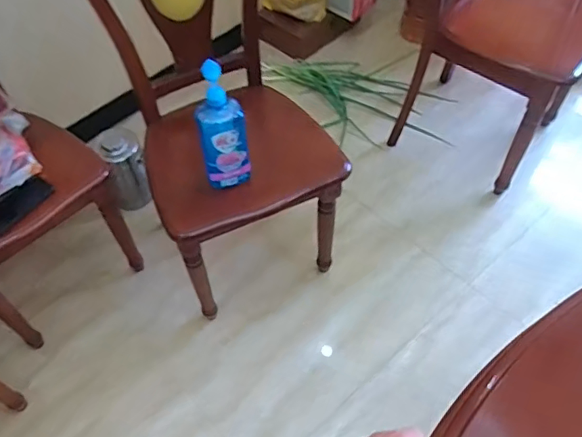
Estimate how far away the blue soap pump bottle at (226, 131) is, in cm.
101.1
